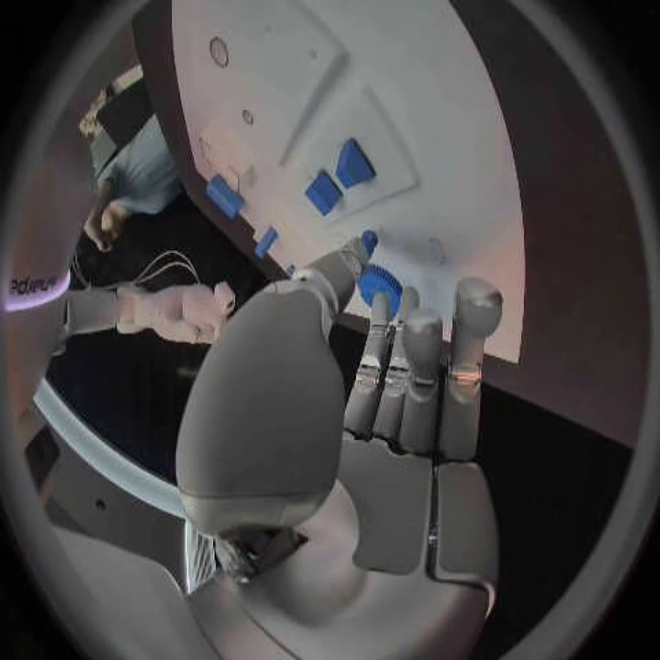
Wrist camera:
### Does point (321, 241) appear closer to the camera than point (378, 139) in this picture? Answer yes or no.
no

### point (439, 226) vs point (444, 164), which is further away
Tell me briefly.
Point (439, 226).

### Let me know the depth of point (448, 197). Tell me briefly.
About 3.4 inches.

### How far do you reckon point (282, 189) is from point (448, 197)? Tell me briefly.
Roughly 6.5 inches in a straight line.

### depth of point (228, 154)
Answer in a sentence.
It's roughly 6.8 inches from the lens.

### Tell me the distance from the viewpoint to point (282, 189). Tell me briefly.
7.0 inches.

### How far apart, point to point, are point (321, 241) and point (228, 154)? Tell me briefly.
Around 5.9 inches, point to point.

